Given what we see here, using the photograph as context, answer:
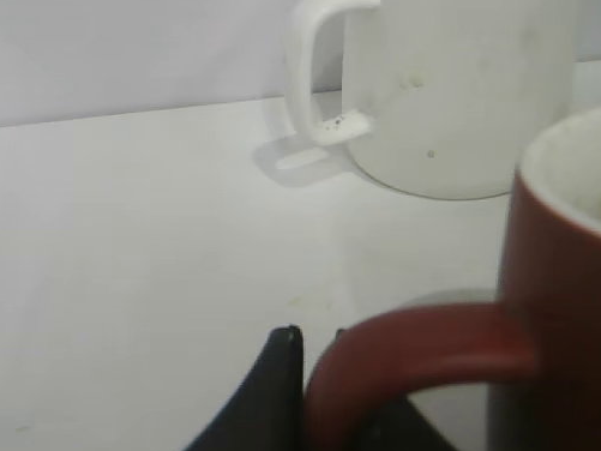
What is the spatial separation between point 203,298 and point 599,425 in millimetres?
131

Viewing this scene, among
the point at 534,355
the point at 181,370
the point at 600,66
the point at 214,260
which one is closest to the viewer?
the point at 534,355

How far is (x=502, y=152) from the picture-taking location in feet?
0.700

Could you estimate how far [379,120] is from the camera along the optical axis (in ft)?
0.719

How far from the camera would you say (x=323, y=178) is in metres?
0.242

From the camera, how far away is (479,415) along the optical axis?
15.0cm

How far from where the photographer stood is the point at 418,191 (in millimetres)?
225

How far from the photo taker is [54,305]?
7.51 inches

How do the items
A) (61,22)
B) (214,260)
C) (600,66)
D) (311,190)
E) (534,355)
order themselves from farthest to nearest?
(600,66) → (61,22) → (311,190) → (214,260) → (534,355)

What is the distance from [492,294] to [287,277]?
0.212 ft

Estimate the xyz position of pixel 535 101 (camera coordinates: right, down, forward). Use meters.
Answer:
(0.083, -0.044, 0.208)

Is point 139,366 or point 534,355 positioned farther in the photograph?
point 139,366

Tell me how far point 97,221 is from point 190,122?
0.268ft

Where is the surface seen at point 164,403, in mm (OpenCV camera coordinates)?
(-36, 47, 157)

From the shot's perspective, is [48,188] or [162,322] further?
[48,188]

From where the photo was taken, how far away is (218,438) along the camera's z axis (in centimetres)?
7.9

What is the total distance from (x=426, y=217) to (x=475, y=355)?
13.7 cm

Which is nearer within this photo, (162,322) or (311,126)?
(162,322)

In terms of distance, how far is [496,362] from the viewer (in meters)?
0.082

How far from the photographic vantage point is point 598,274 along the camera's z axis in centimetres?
7.3

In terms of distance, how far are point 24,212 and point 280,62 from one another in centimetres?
14.0

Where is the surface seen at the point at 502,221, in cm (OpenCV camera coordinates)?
(7.2, -0.2, 21.1)

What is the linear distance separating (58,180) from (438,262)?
6.41 inches
